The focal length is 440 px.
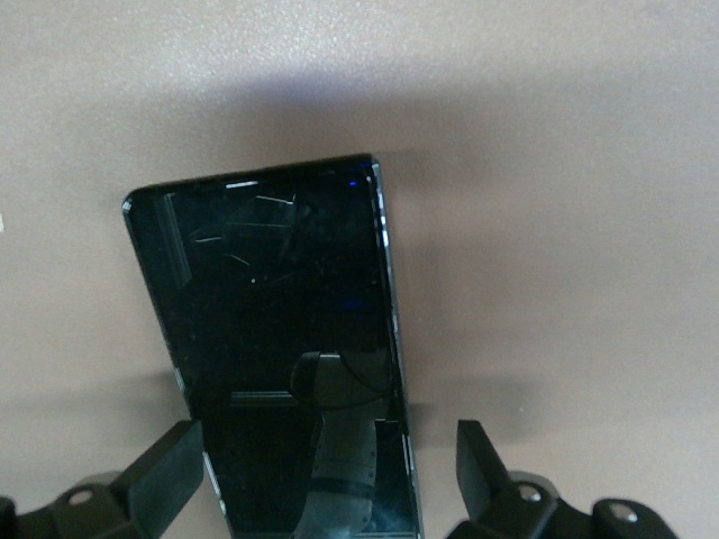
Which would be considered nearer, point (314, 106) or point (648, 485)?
point (314, 106)

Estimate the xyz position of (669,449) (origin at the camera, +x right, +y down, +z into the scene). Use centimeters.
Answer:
(11.8, 6.9, 16.6)

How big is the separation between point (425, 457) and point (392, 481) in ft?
0.07

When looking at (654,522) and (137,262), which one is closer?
(654,522)

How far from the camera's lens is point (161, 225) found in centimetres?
11.9

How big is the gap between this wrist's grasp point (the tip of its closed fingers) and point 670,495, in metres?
0.14

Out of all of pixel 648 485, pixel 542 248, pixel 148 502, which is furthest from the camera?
pixel 648 485

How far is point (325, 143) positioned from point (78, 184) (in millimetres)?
72

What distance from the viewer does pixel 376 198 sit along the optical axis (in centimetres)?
11.7

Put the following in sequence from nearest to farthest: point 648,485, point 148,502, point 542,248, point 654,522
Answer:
point 654,522, point 148,502, point 542,248, point 648,485

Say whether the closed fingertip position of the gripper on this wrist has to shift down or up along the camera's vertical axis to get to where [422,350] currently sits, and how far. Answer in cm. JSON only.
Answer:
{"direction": "up", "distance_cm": 3.3}

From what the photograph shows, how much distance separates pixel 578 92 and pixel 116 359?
0.16 meters

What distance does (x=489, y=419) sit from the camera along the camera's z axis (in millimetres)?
158

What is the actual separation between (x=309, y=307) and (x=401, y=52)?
74 mm

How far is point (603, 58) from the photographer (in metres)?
0.12

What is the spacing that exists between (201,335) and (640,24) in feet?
0.49

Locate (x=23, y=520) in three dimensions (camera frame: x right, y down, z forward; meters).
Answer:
(-0.077, 0.057, 0.098)

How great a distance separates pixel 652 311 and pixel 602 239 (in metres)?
0.03

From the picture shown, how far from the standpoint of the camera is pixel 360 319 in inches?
5.07

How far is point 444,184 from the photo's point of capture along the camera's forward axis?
127 millimetres

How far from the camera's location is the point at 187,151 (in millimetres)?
121

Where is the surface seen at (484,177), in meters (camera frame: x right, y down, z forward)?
(0.036, -0.027, 0.126)

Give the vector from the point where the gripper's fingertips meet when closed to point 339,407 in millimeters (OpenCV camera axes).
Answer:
(4, -16, -24)

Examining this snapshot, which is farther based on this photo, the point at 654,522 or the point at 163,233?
the point at 163,233

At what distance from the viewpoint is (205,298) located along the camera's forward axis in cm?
12.7

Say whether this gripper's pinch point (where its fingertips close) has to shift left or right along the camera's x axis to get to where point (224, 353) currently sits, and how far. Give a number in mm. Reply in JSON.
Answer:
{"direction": "left", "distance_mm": 32}

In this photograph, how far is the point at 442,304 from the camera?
0.462ft
